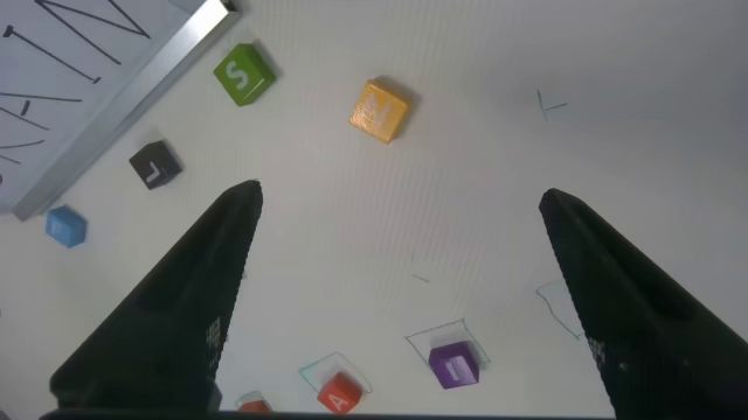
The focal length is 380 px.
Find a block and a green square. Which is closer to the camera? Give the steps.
Block: at (452, 362), depth ≈ 28.8 cm
Green square: at (242, 71), depth ≈ 25.1 cm
Comparison: 25.1 < 28.8
Closer to the camera: green square
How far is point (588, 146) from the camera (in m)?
0.223
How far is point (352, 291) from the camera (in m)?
0.309
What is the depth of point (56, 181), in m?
0.345
